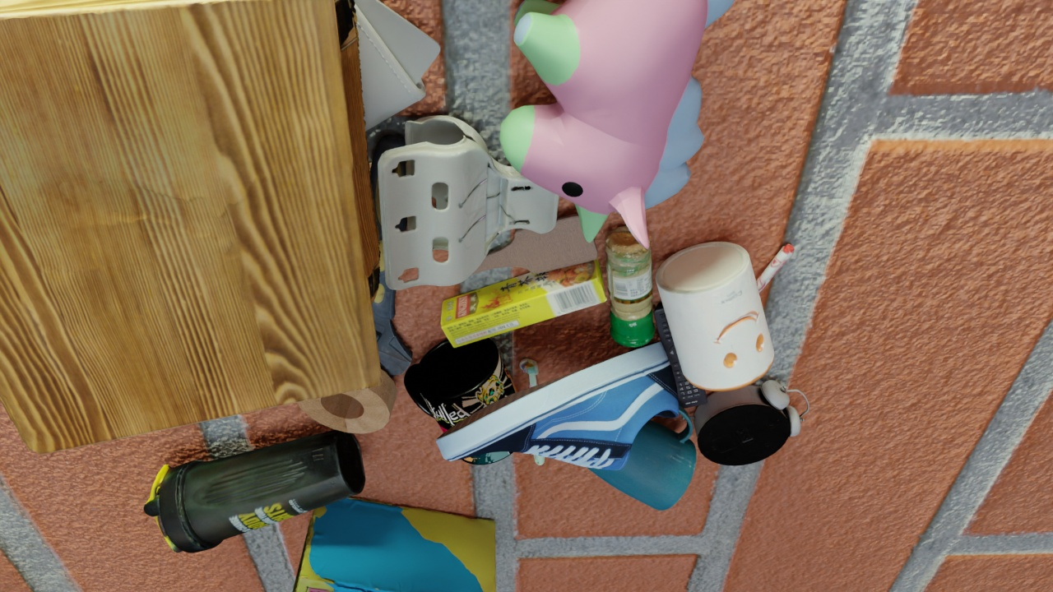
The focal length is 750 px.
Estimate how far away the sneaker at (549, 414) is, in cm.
66.4
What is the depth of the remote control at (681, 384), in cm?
74.0
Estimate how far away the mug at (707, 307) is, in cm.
65.7
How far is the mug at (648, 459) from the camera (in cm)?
77.6
